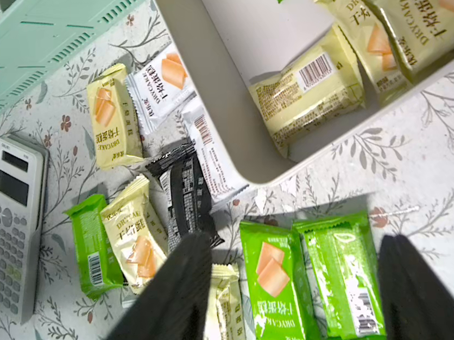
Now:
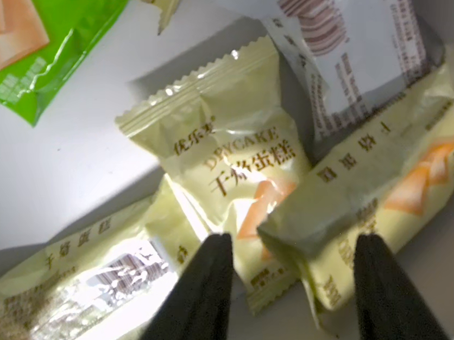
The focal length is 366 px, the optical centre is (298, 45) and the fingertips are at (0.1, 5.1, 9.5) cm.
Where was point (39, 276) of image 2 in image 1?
[277, 77]
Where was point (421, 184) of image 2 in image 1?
out of view
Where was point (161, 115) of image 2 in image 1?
out of view
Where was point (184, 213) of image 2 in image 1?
[342, 45]
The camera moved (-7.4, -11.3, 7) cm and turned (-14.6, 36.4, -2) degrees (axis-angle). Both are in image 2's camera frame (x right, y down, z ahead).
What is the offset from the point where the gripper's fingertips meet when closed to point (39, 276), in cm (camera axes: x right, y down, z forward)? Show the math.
Same point in image 1: (277, 77)
Lens distortion: small
With the camera's turn undone = (277, 77) rotated by (14.6, -36.4, 2) degrees = (-9, -31)
Disparity in y = -31 - 276 = -307 px
Pixels from centre = -31 - 45 = -76 px
Depth = (focal length * move down - pixels from centre * move ahead) / disparity = (366 * (-11.3) - (-76) * 7) / (-307) = (-4135.8 - (-532)) / (-307) = -3603.8 / (-307) = 11.7 cm
Right of the camera ~ -8.2 cm
Down from the camera ~ 6.9 cm
From the fingertips = (right, down, depth) - fingertips = (-8.2, 6.9, 11.7) - (0.1, 5.1, 9.5) = (-8.3, 1.8, 2.2) cm
Is that point where the fingertips would close? no
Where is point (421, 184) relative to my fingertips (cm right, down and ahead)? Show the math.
Same point in image 1: out of view, so can't triangulate
Depth by eye ~ 11.4 cm
Right of the camera ~ 3.8 cm
Down from the camera ~ 4.0 cm
From the fingertips = (right, down, depth) - fingertips = (3.8, 4.0, 11.4) - (0.1, 5.1, 9.5) = (3.7, -1.1, 1.9) cm
Is that point where the fingertips would close? no
